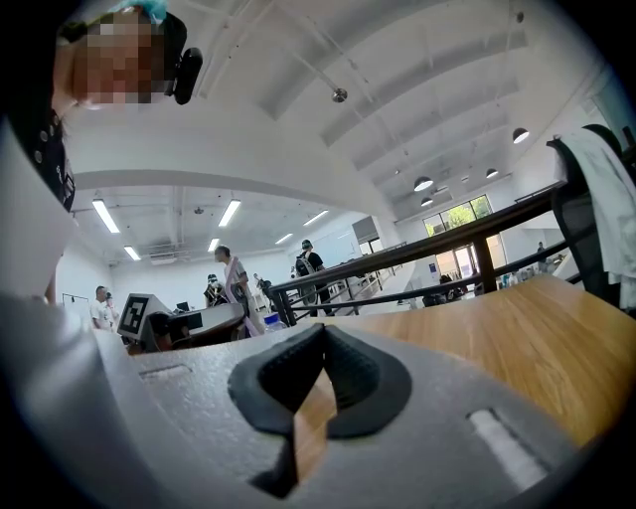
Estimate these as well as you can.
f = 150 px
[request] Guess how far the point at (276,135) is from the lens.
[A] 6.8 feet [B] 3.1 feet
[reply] [A] 6.8 feet
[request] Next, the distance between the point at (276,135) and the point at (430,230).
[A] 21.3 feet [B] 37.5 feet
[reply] [A] 21.3 feet
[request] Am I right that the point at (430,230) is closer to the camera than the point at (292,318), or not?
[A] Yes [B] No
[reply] [B] No
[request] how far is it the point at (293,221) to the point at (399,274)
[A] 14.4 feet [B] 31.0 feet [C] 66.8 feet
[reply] [A] 14.4 feet
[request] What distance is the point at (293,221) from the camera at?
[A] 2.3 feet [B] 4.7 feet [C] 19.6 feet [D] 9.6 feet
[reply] [C] 19.6 feet
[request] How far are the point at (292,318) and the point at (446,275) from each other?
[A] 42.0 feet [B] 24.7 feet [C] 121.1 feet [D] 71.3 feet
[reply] [B] 24.7 feet
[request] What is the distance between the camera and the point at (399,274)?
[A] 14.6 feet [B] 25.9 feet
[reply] [A] 14.6 feet
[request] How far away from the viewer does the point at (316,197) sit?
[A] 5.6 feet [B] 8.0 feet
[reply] [B] 8.0 feet
